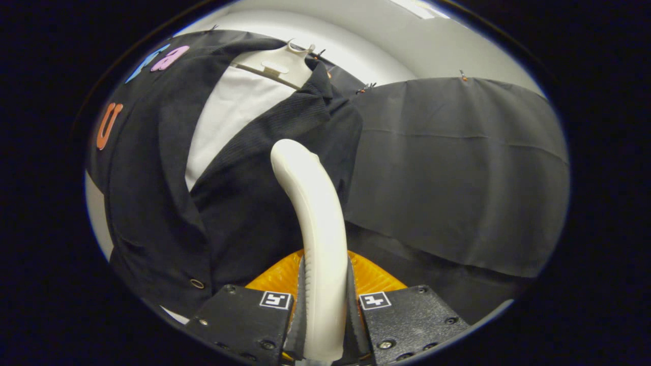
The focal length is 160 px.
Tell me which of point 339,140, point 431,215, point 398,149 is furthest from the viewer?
point 398,149

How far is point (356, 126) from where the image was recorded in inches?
9.91

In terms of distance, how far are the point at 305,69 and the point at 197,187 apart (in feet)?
0.795

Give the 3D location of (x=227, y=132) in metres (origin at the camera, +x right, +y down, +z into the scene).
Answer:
(-0.103, -0.061, 0.133)

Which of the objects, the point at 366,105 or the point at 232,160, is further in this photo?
the point at 366,105

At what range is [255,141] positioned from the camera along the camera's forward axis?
0.135m

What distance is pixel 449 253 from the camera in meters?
0.269

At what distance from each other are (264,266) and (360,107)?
792mm

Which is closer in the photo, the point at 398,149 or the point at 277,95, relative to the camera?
the point at 277,95

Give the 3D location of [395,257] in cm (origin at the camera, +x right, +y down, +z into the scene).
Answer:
(17.6, 22.4, 37.7)

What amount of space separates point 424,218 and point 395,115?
16.41 inches

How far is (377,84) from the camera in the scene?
2.762ft

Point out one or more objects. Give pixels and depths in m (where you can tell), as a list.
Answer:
- metal snap (196, 283)
- black jacket (243, 203): 0.149 m
- pale wall (355, 30)
- dark cloth (457, 168): 0.307 m
- garment steamer (312, 223): 0.111 m
- white garment (224, 122): 0.128 m

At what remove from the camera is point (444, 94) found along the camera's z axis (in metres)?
0.358

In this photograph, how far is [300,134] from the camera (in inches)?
6.60

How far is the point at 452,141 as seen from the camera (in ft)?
1.076

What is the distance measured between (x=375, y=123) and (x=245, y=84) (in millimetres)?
540

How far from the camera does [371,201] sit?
48.3cm
